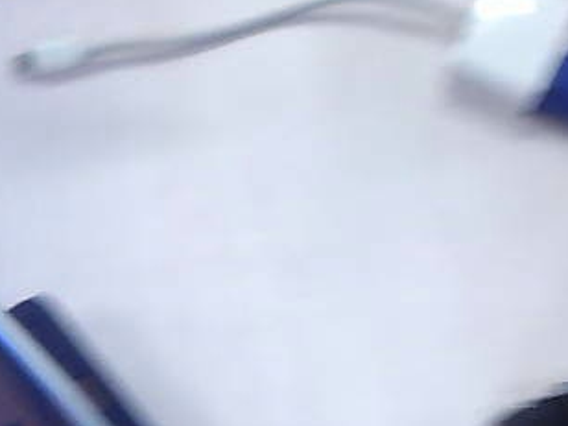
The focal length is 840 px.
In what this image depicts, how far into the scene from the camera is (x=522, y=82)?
14.48 inches

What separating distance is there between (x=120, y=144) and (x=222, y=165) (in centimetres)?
4.5

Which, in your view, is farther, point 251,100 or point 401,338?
point 251,100

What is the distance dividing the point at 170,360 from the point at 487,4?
0.213m

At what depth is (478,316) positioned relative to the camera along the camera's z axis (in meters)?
0.333

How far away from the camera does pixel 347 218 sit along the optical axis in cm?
35.2

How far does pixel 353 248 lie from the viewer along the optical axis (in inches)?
13.61

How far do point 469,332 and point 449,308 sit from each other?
13mm

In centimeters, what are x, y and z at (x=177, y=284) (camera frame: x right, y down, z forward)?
(-4.3, 2.9, 33.6)

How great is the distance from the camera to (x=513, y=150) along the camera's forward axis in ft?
1.211

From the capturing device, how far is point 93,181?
1.173 feet

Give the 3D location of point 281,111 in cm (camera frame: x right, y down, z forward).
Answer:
(-0.1, -4.4, 37.6)

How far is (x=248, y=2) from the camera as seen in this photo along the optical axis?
1.326 ft

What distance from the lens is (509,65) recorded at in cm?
37.3

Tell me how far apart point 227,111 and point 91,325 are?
113 millimetres

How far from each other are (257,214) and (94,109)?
88mm

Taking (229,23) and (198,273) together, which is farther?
(229,23)

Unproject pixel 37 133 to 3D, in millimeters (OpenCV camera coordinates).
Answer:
(-106, -34, 368)

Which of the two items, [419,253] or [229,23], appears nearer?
[419,253]

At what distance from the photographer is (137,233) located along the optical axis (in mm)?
347
